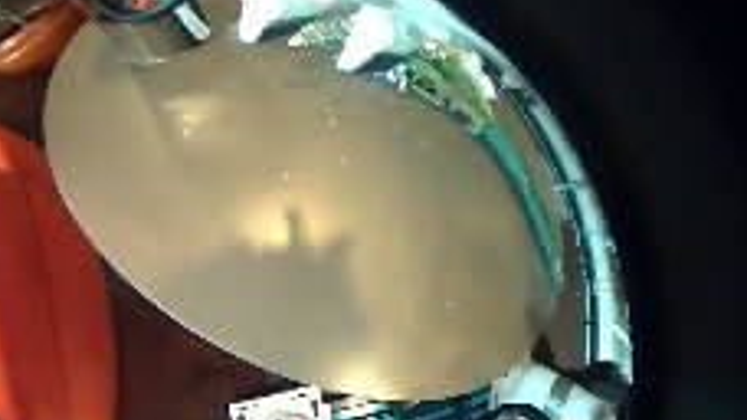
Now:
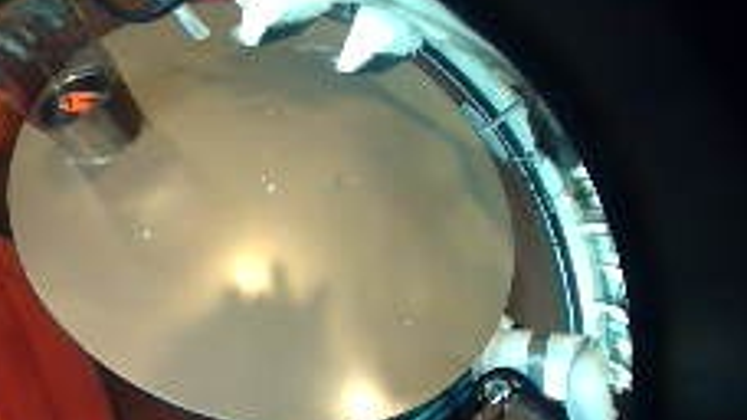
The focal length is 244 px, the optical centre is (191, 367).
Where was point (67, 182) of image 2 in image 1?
[115, 78]
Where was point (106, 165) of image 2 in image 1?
[160, 65]
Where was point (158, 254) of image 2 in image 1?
[196, 156]
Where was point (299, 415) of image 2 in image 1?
[310, 368]
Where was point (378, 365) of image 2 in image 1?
[407, 341]
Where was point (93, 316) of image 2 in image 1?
[109, 211]
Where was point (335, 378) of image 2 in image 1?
[360, 340]
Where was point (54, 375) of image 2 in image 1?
[62, 288]
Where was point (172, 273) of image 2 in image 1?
[206, 178]
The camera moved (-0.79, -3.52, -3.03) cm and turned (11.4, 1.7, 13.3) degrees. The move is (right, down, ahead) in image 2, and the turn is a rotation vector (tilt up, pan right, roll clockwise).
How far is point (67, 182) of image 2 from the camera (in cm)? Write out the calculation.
Match in image 1: (115, 78)
Lens distortion: too large to triangulate
Depth by eye ≈ 27.2 cm
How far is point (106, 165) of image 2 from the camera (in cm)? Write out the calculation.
Match in image 1: (160, 65)
Lens distortion: too large to triangulate
Depth by eye ≈ 26.2 cm
